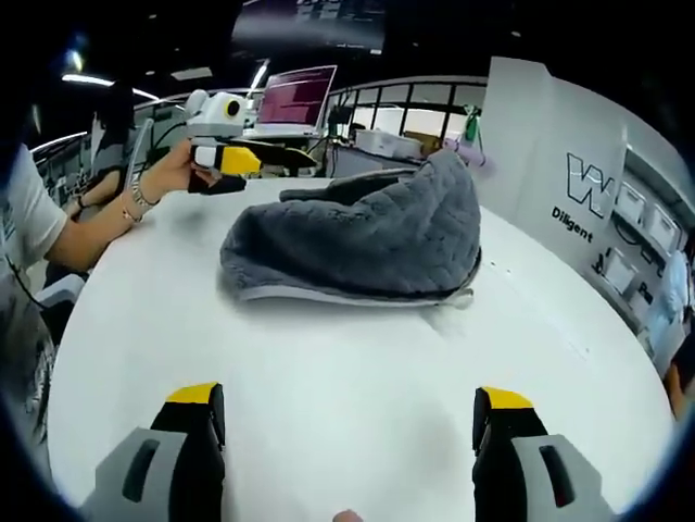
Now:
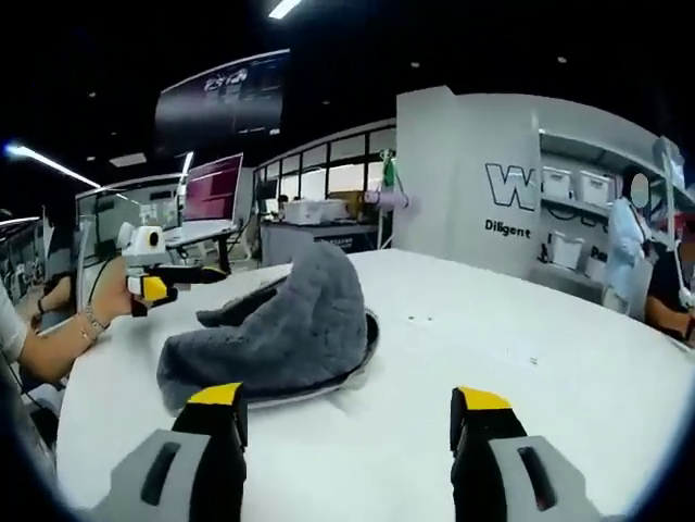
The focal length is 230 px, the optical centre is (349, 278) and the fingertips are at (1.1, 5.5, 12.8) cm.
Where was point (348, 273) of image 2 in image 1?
[470, 189]
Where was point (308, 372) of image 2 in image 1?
[412, 277]
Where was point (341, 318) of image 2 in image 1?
[459, 229]
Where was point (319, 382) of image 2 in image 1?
[420, 292]
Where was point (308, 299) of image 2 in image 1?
[436, 197]
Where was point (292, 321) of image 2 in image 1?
[418, 213]
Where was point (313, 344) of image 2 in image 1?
[424, 248]
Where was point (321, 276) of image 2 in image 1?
[451, 180]
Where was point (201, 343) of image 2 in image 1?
[298, 214]
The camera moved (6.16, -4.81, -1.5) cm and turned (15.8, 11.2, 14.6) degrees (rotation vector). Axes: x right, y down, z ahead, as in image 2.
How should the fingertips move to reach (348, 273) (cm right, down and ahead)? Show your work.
Match in image 1: (470, 189)
Lens distortion: too large to triangulate
Depth ≈ 24.3 cm
Right of the camera = (x - centre x) · depth / focal length = (348 - 349) · 24.3 / 230 = -0.1 cm
Down from the camera = (y - centre y) · depth / focal length = (273 - 278) · 24.3 / 230 = -0.5 cm
From the fingertips = (right, down, depth) - fingertips = (-0.1, -0.5, 24.3) - (1.1, 5.5, 12.8) = (-1.2, -6.0, 11.5) cm
Would closing now pinch that exact spot? no
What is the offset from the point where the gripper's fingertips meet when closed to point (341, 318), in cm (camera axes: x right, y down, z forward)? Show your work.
Match in image 1: (459, 229)
Lens distortion: too large to triangulate
Depth ≈ 22.9 cm
Right of the camera = (x - centre x) · depth / focal length = (341 - 349) · 22.9 / 230 = -0.8 cm
Down from the camera = (y - centre y) · depth / focal length = (318 - 278) · 22.9 / 230 = 4.0 cm
From the fingertips = (right, down, depth) - fingertips = (-0.8, 4.0, 22.9) - (1.1, 5.5, 12.8) = (-1.9, -1.5, 10.1) cm
Would closing now pinch that exact spot? no
